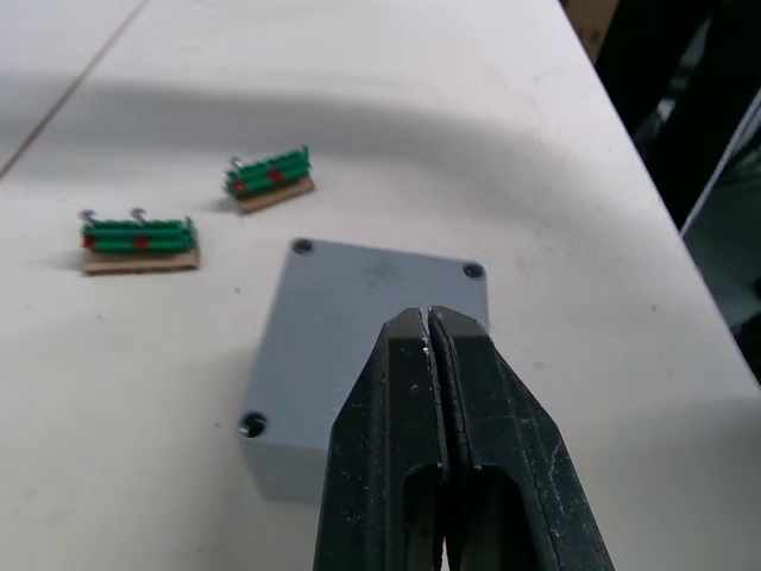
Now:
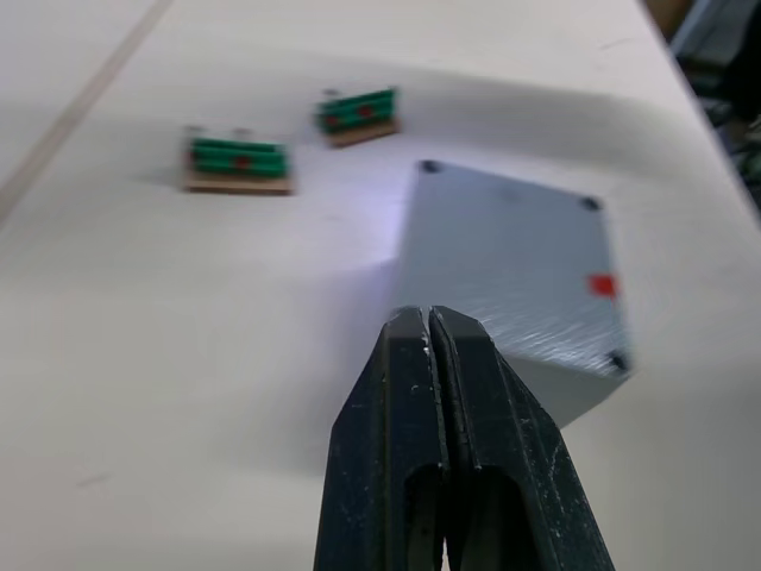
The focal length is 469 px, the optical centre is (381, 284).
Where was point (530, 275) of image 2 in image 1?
hidden
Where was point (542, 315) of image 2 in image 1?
hidden
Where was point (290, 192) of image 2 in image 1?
[196, 266]
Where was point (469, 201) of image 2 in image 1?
[338, 282]
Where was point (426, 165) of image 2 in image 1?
[300, 245]
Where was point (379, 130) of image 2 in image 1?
[290, 191]
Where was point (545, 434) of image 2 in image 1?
on the gripper
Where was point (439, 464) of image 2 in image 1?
on the gripper
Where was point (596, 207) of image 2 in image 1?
[478, 274]
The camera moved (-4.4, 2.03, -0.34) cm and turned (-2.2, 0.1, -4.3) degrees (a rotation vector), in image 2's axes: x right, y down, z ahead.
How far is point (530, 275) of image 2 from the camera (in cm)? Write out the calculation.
Same point in image 1: hidden, so can't triangulate
Estimated depth: about 14.3 cm
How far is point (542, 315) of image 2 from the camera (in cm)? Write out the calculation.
Same point in image 1: hidden, so can't triangulate
Estimated depth: about 13.5 cm
